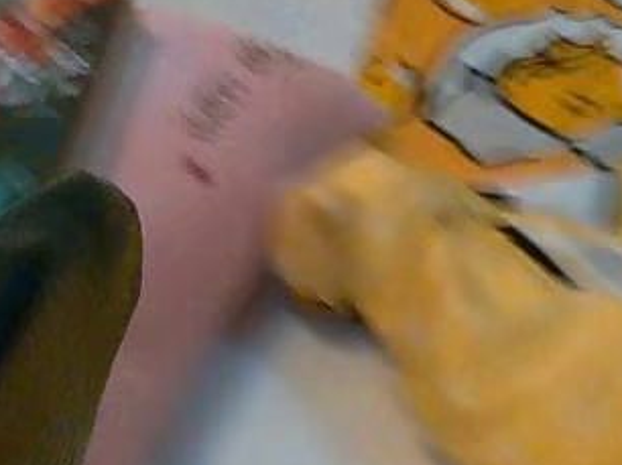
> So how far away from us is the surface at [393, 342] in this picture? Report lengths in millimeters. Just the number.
312
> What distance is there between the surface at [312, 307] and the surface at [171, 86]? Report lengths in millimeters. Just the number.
116
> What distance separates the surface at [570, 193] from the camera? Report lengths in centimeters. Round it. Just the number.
36
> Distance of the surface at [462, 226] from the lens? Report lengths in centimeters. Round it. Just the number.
33
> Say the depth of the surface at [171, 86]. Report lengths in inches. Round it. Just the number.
14
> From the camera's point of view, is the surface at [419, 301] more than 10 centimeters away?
Yes.
